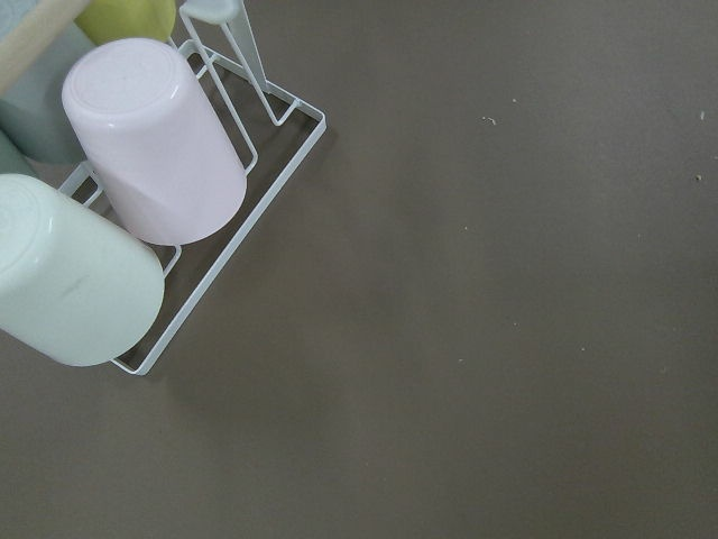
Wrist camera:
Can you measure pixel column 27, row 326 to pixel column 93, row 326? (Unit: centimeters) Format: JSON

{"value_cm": 2.7}

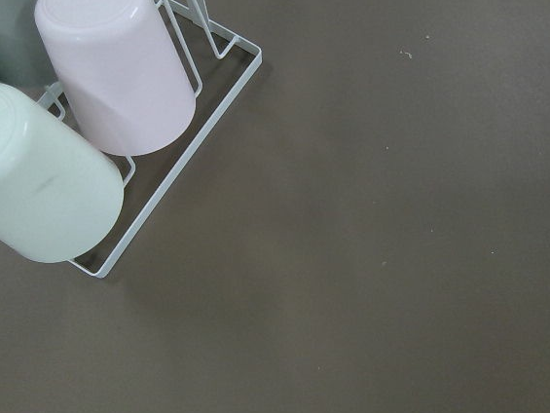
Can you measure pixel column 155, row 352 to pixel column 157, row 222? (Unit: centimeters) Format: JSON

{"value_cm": 9.6}

